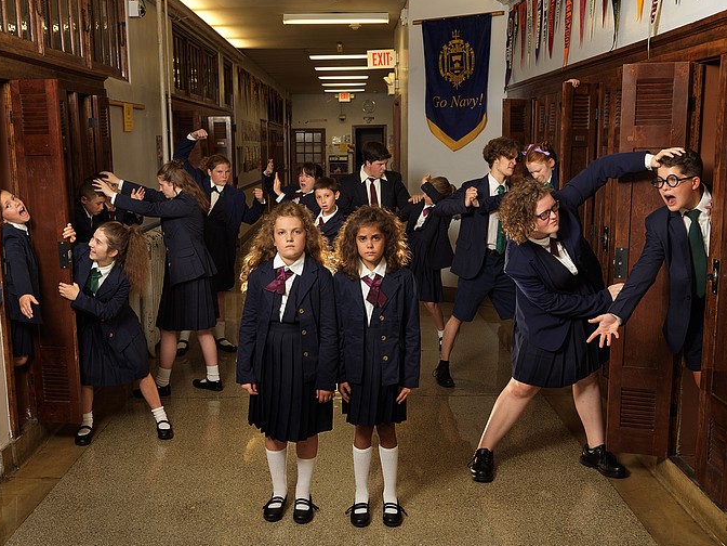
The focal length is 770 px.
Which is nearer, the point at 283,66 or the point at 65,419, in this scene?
the point at 65,419

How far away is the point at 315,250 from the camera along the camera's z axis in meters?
3.43

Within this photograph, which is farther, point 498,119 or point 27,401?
point 498,119

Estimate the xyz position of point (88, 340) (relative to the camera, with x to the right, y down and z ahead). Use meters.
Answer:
(-1.58, 0.39, 4.38)

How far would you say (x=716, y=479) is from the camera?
3.37 m

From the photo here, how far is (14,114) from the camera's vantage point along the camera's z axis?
401 centimetres

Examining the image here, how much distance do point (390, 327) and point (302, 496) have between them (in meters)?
0.90

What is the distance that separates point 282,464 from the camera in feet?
11.5

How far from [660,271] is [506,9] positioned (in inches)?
199

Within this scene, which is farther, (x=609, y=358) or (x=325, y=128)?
(x=325, y=128)

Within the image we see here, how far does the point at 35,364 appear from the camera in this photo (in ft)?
14.3

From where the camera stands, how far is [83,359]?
14.3ft

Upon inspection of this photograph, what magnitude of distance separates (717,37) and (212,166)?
12.4 feet

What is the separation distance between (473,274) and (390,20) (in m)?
6.37

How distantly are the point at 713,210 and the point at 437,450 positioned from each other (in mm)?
1946

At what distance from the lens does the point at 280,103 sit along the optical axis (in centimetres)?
2080

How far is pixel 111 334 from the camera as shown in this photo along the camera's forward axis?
4.33m

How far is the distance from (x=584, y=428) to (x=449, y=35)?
17.0 feet

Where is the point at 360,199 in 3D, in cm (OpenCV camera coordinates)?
(-2, -61, 650)

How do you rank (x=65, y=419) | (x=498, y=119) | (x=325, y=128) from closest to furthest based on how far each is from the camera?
1. (x=65, y=419)
2. (x=498, y=119)
3. (x=325, y=128)

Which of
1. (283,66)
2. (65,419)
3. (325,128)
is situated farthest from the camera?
(325,128)

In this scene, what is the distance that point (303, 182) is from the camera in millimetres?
6125

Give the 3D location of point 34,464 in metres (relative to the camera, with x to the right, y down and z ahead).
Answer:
(-1.78, 1.03, 4.13)
